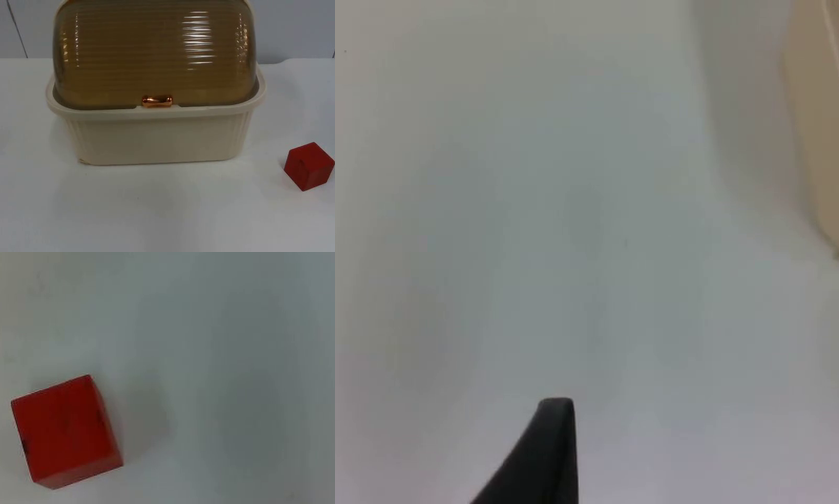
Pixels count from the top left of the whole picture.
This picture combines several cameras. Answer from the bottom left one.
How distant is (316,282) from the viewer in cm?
41.0

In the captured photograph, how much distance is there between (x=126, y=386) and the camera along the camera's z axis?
395 millimetres

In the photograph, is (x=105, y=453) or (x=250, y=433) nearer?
(x=105, y=453)

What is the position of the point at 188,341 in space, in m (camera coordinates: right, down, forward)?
(0.014, -0.024, 0.402)

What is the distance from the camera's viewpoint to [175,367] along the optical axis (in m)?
0.397

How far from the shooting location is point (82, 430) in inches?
13.24

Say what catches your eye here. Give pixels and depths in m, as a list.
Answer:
- red block (65, 431): 0.337 m

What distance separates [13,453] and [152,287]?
0.145m

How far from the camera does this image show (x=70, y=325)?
40.9cm

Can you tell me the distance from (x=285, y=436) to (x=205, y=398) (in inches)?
2.24

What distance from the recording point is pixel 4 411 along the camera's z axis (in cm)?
39.4

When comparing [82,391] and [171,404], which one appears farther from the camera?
[171,404]

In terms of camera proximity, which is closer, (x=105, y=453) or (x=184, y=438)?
(x=105, y=453)

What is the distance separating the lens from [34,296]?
0.416 meters

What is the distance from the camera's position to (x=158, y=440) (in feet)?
1.260

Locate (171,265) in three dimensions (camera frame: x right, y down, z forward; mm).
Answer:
(3, -77, 418)

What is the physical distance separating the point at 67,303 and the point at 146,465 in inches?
4.93

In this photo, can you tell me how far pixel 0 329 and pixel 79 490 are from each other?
124 mm
